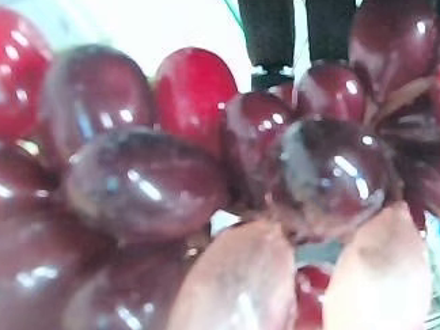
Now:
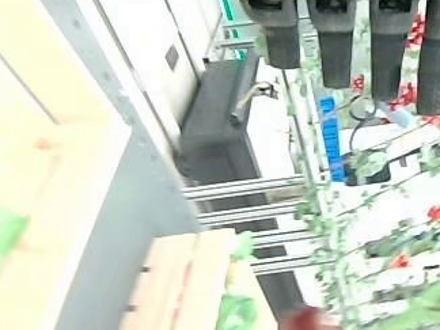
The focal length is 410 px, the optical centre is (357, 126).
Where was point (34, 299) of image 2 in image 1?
out of view
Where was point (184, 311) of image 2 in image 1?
out of view
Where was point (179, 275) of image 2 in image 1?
out of view
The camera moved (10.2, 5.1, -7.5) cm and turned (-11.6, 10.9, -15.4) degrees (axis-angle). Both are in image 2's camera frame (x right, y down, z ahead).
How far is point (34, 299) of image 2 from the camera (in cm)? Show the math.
Match in image 1: out of view, so can't triangulate
Depth by eye ≈ 34.4 cm
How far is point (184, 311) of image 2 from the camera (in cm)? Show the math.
Match in image 1: out of view, so can't triangulate
Depth by eye ≈ 64.4 cm
